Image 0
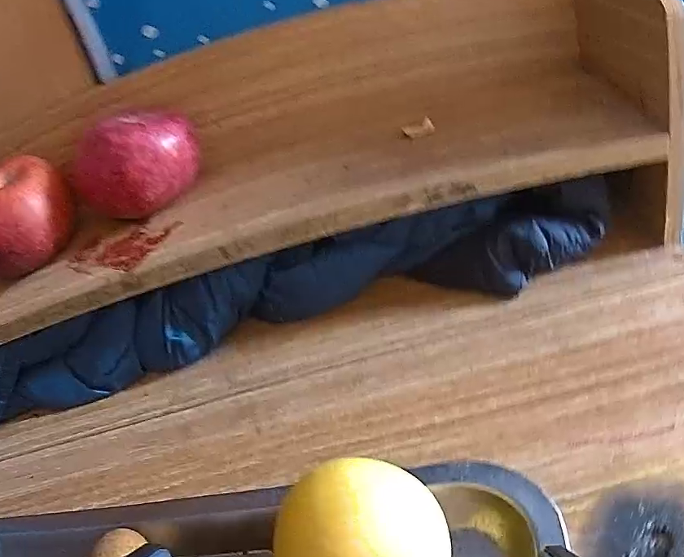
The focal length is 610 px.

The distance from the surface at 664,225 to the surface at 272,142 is 22.9 centimetres.
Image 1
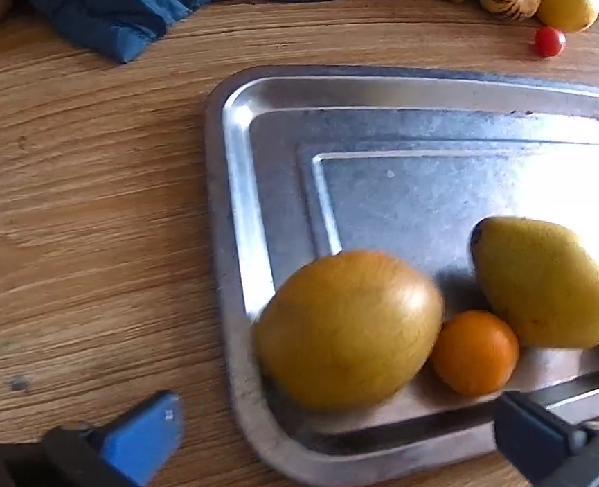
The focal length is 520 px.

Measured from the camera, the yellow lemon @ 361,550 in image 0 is 15.6 centimetres away.
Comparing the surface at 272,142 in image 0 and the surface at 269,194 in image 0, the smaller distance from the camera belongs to the surface at 269,194 in image 0.
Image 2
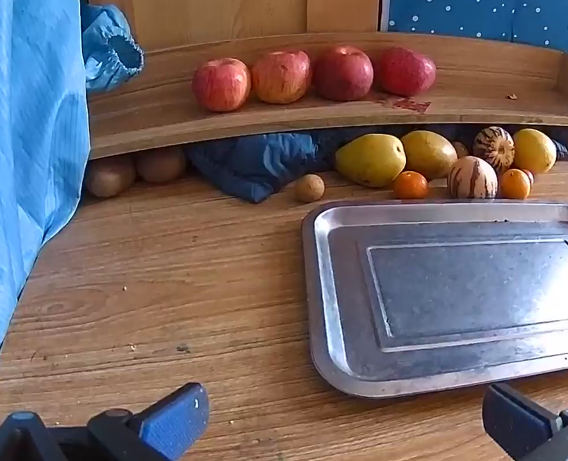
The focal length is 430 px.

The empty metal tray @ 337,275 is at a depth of 33.9 centimetres.
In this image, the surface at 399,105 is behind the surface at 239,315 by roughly 15.7 centimetres.
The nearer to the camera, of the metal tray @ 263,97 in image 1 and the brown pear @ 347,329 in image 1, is the brown pear.
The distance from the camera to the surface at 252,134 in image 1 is 25.9 centimetres.
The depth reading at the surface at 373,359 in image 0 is 29.4 centimetres.
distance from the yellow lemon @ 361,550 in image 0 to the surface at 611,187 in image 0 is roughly 25.4 centimetres
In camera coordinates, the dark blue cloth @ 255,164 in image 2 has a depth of 44.2 centimetres.
